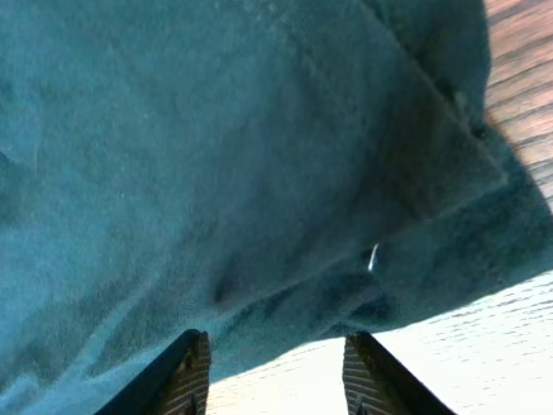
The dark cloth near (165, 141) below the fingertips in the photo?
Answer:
No.
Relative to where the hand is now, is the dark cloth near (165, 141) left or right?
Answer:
Left, no doubt.
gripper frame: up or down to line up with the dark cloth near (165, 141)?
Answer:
It's up in the gripper's frame.
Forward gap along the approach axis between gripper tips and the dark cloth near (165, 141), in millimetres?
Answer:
Approximately 54 mm.
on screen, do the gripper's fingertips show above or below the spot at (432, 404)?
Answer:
The gripper's fingertips appear above the spot at (432, 404) in the shot.
